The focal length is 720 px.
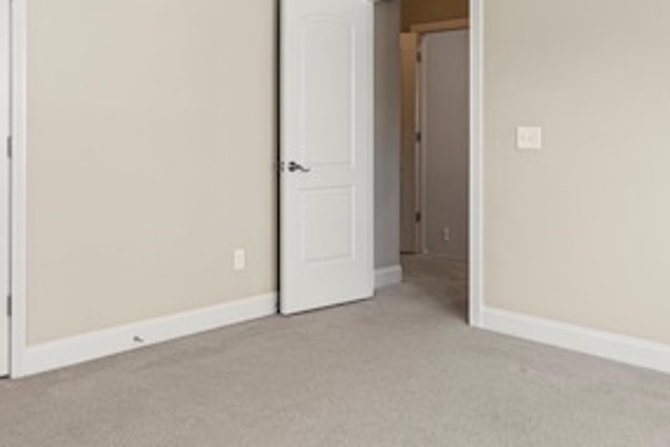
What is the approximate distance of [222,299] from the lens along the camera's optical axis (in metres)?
4.36

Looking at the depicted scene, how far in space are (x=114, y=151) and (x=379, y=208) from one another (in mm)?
2421

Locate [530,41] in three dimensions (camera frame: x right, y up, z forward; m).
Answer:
(1.07, 1.05, 4.31)

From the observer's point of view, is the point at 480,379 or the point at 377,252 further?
the point at 377,252

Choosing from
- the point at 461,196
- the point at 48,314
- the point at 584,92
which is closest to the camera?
the point at 48,314

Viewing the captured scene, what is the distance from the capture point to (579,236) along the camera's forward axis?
14.1 ft

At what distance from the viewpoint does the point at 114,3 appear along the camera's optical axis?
138 inches

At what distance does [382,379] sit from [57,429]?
154cm

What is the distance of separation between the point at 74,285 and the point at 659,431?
2584 mm

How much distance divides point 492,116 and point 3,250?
9.49 ft

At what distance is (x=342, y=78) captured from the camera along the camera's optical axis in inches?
191

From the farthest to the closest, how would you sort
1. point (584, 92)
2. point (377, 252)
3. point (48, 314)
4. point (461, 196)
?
point (461, 196)
point (377, 252)
point (584, 92)
point (48, 314)

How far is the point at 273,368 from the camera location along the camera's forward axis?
12.2 feet

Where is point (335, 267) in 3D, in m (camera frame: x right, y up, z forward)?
(-0.03, -0.27, 4.94)

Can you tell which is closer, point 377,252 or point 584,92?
point 584,92

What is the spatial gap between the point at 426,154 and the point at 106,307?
13.5 feet

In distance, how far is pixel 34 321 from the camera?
3352 mm

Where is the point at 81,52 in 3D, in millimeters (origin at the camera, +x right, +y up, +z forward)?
(-1272, 851, 3377)

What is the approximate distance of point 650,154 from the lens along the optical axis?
4.02m

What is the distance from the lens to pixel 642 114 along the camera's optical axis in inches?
158

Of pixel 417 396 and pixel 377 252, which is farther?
pixel 377 252

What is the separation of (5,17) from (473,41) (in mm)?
2746

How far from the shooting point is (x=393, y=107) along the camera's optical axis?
5618 millimetres
